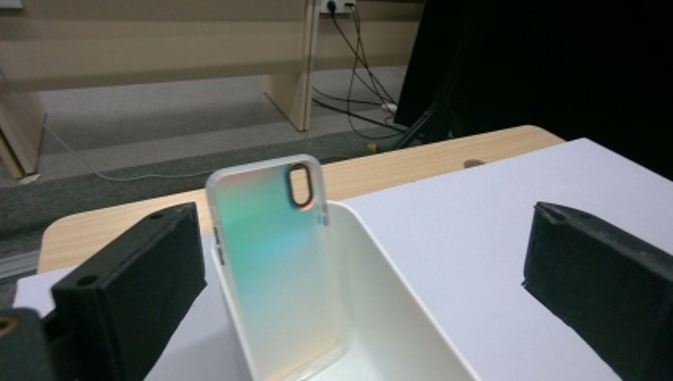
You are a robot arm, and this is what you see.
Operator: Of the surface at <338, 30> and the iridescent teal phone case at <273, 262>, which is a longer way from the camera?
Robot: the surface at <338, 30>
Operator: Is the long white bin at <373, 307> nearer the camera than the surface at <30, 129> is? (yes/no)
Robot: yes
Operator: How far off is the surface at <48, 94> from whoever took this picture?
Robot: 1.792 metres
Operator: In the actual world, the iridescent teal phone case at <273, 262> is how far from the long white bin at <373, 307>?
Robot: 0.073 metres
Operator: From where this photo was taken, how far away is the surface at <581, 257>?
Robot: 0.075 metres
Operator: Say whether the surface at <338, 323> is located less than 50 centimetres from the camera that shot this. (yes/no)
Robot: yes
